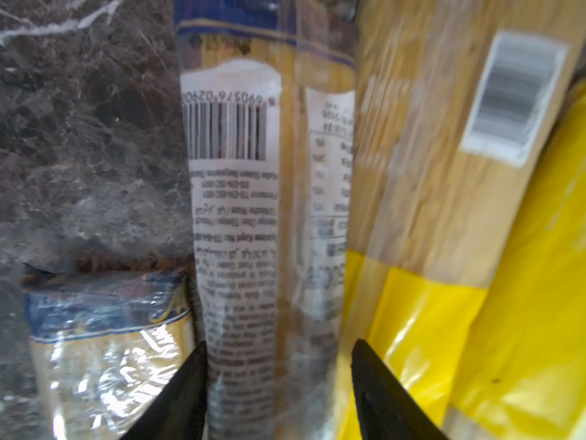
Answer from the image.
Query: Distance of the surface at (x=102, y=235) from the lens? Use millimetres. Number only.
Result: 135
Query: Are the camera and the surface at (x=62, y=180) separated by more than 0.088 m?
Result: Yes
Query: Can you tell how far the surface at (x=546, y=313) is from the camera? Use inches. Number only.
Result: 4.2
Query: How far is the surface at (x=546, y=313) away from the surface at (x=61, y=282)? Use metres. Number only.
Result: 0.217
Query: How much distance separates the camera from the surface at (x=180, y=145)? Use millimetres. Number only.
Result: 127
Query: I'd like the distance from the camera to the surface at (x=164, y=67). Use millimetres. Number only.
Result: 122
